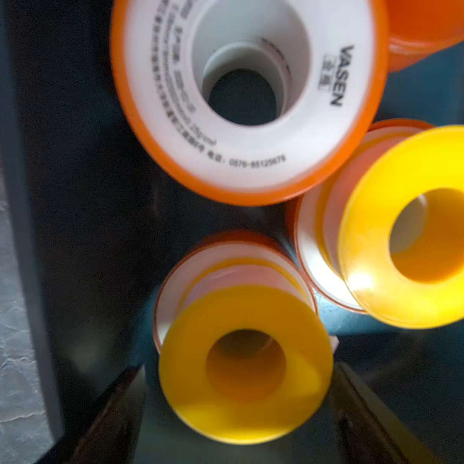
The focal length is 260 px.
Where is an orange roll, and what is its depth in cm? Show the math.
Location: (249, 168)
Endpoints: (120, 102), (379, 102)
Size in the image = 379 − 120 = 259 px
True size ≈ 6.7 cm
Distance from the camera = focal length × true size / size in the image = 260 × 6.7 / 259 = 6.7 cm
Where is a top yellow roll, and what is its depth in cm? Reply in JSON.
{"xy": [245, 417], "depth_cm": 9.1}
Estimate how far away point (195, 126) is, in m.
0.069
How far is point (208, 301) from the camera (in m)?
0.083
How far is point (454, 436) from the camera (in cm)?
10.5
